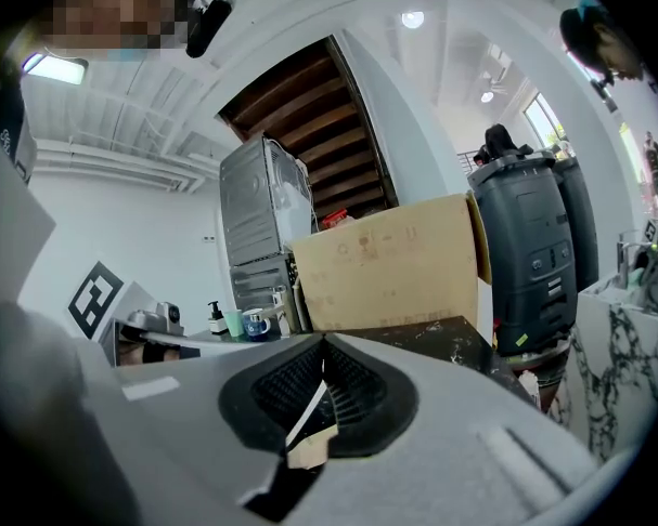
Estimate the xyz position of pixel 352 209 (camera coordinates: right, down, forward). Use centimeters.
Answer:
(34.8, -77.8, 229.2)

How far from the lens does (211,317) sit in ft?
1.981

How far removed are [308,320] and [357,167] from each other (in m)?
1.784

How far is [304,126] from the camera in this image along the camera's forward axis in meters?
1.348

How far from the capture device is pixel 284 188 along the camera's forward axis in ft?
3.062

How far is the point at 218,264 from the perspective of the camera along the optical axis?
7.408 feet

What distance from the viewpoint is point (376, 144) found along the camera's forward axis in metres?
1.557

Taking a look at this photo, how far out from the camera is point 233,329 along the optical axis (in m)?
0.547

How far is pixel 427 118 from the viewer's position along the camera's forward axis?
0.462 meters

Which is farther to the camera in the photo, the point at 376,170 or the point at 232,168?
the point at 376,170

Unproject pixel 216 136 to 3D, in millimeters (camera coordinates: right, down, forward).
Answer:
(-1209, -1337, 1256)

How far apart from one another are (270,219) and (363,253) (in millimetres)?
627

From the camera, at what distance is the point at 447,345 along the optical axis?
260 mm

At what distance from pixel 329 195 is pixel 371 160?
69.5 cm

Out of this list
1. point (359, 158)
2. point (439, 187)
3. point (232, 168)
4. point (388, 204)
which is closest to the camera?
point (439, 187)

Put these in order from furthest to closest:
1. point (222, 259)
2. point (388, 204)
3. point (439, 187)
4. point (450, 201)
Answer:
point (222, 259) > point (388, 204) > point (439, 187) > point (450, 201)

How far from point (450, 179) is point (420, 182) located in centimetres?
34.5

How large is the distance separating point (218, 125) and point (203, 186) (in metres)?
1.371

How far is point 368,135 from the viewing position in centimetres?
136.9

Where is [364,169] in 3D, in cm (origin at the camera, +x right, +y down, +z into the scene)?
(43.4, -112.4, 177.3)

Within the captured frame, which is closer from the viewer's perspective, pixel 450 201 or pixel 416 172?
pixel 450 201

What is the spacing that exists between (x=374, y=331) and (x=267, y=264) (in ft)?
2.209

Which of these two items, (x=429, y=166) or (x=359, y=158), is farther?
(x=359, y=158)
